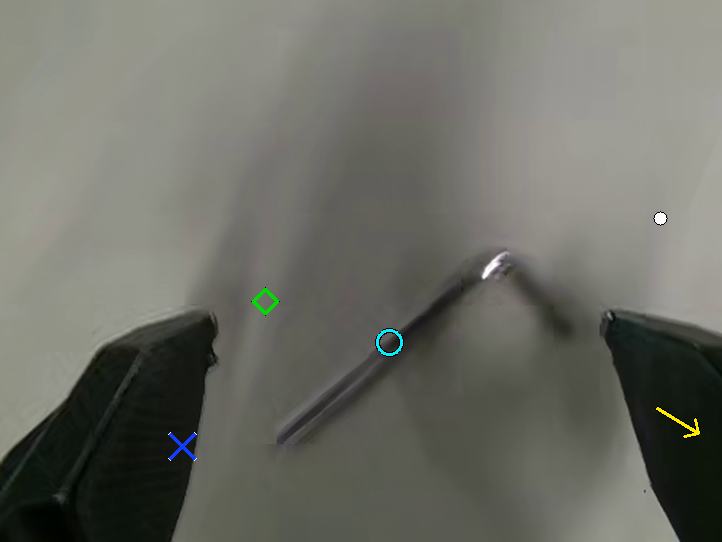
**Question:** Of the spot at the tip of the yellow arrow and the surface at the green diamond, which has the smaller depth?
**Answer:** The spot at the tip of the yellow arrow, it seems.

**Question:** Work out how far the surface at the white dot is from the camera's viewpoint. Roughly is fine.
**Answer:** 12 cm, roughly.

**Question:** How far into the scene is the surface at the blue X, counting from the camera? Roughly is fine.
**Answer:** Somewhere near 8 cm.

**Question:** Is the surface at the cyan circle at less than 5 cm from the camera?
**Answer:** no

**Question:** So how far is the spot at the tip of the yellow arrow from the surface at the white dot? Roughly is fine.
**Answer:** About 6 cm apart.

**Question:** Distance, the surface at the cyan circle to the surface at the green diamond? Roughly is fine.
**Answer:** It comes to 3 cm.

